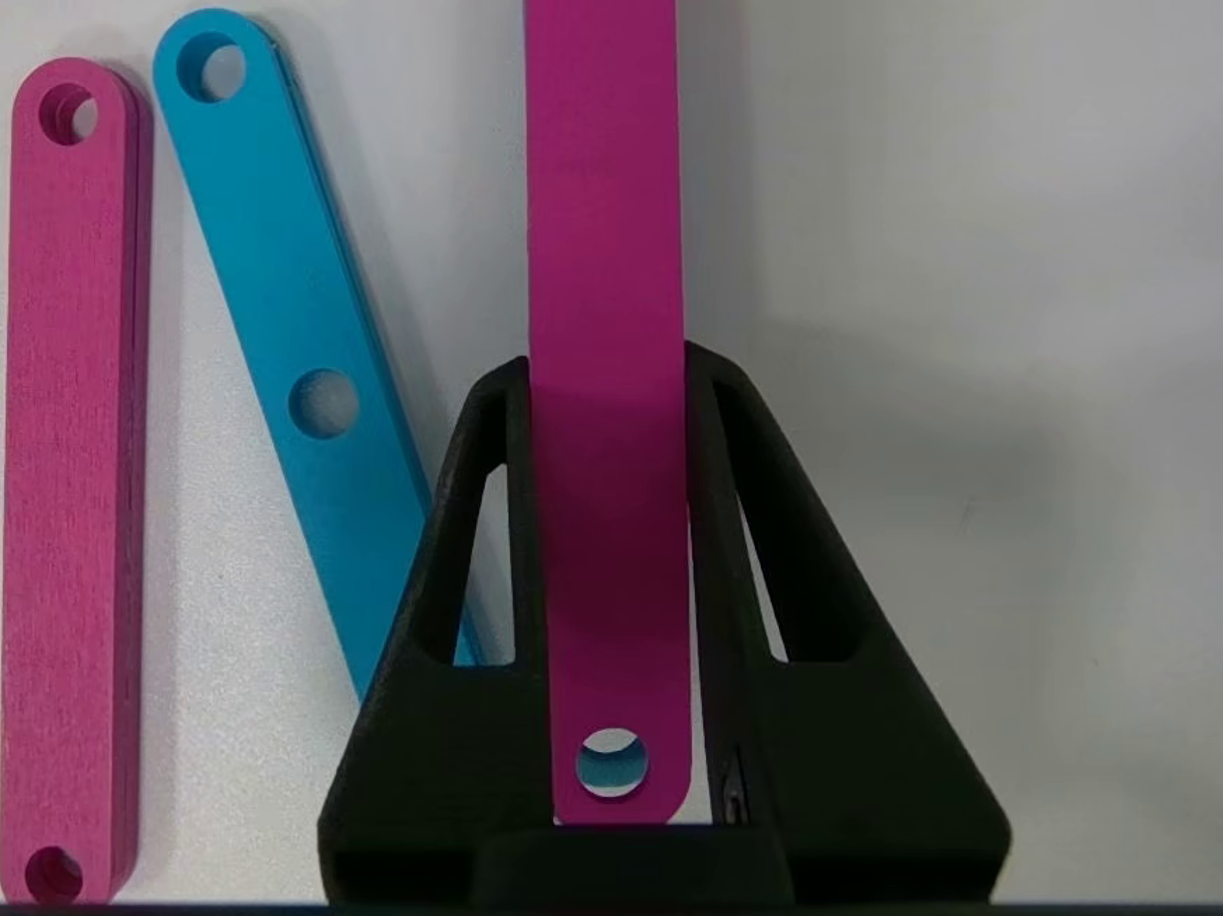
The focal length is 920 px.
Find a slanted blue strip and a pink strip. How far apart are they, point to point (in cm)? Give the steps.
Slanted blue strip: pixel (287, 314), depth ≈ 13.1 cm
Pink strip: pixel (69, 468), depth ≈ 13.4 cm
Difference across the image ≈ 4.0 cm
Depth difference = 13.4 - 13.1 = 0.3 cm
Total distance = √(difference across the image² + depth difference²) = √(4.0² + 0.3²) = 4.0 cm
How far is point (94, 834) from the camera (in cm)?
13.4
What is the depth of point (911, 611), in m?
0.129
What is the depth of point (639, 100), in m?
0.115
